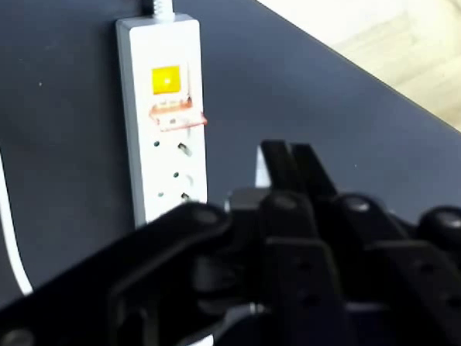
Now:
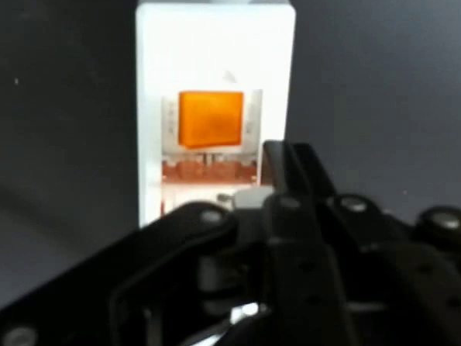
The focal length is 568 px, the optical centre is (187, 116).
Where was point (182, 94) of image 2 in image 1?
[153, 69]
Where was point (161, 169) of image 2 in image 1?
[139, 107]
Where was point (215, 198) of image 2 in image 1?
[165, 118]
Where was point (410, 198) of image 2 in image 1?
[243, 122]
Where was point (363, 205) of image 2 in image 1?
on the gripper
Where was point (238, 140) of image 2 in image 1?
[179, 90]
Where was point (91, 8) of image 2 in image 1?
[85, 29]
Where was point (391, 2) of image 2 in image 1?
[230, 23]
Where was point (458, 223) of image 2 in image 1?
on the gripper
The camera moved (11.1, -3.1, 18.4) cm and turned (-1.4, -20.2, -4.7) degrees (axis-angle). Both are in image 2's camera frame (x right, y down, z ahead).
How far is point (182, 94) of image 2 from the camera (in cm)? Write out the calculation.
In image 1: (153, 69)
Lens distortion: small
Without the rotation = (153, 69) rotated by (1.4, 20.2, 4.7) degrees = (363, 58)
Shift in x = 363 - 182 = 181 px
Pixels from centre = 363 - 187 = 176 px
Depth = (focal length * move right - pixels from centre * move ahead) / shift = (568 * 11.1 - 176 * 18.4) / 181 = (6304.8 - 3238.4) / 181 = 3066.4 / 181 = 16.9 cm
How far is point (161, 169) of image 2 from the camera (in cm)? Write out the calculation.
In image 1: (139, 107)
Lens distortion: small
Without the rotation = (139, 107) rotated by (1.4, 20.2, 4.7) degrees = (344, 97)
Shift in x = 344 - 161 = 183 px
Pixels from centre = 344 - 187 = 157 px
Depth = (focal length * move right - pixels from centre * move ahead) / shift = (568 * 11.1 - 157 * 18.4) / 183 = (6304.8 - 2888.8) / 183 = 3416 / 183 = 18.7 cm
